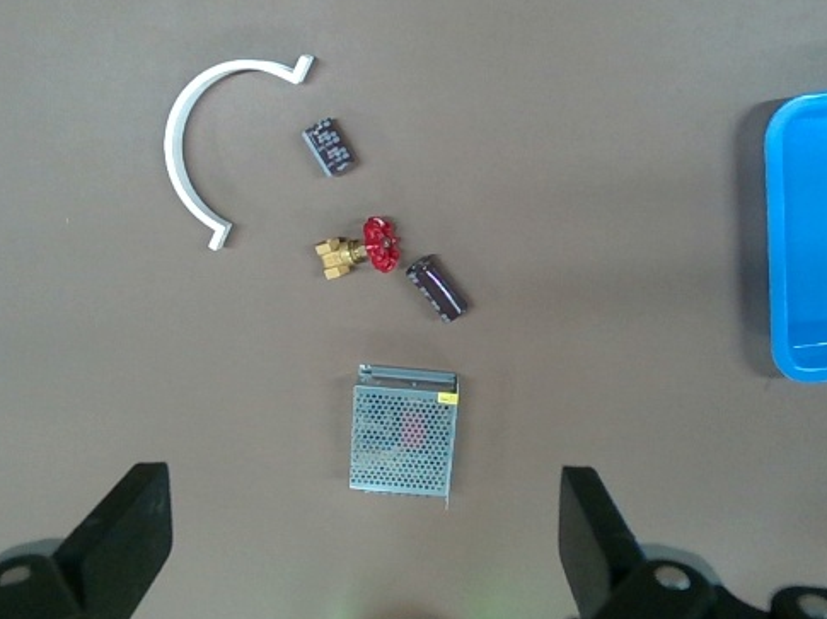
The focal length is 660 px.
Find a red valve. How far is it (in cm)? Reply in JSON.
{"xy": [379, 241], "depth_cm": 59.0}
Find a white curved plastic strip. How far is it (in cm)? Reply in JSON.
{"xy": [179, 116], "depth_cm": 60.1}
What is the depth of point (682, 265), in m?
0.624
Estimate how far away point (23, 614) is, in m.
0.094
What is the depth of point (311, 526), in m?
0.698
